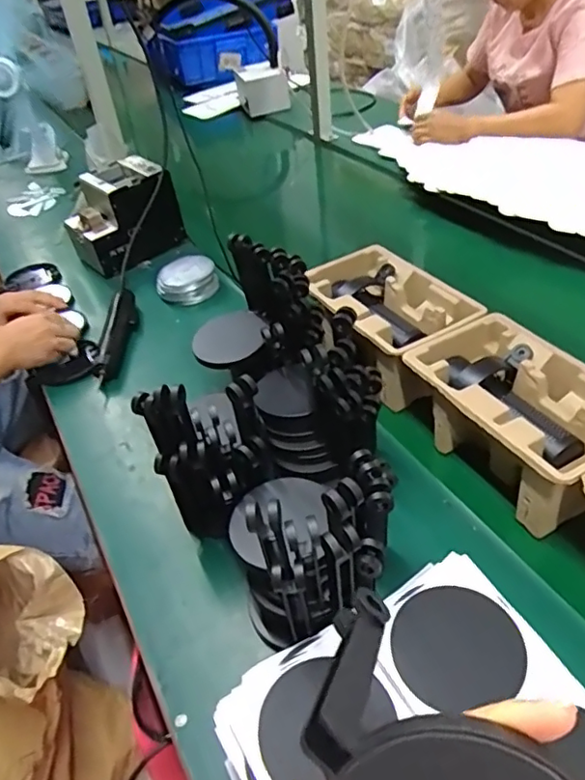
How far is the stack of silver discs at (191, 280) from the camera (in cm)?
100.4
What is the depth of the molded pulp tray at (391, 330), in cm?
77.8
